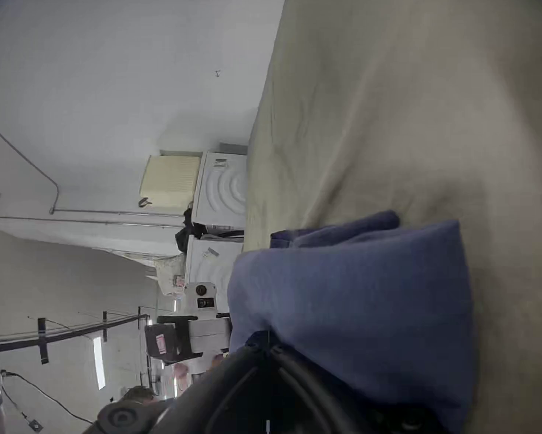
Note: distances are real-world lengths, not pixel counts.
The direct distance between pixel <145, 188> and pixel <182, 151> works out to 0.43 m.
The direct distance between pixel <226, 263> and pixel <119, 213> works out to 1.71 m.
The direct distance between pixel <107, 370> and pixel <212, 160> works out to 6.57 m.
When pixel <182, 151> and pixel <226, 263> are compared by distance to the camera, the closer is pixel <226, 263>.
In terms of distance to the camera, between pixel <132, 325> and pixel <145, 188> the larger belongs to pixel <132, 325>.
In this image, the depth of pixel <107, 370> is roughly 3.57 m.
The scene depth at pixel <119, 213> is 2.00 m.
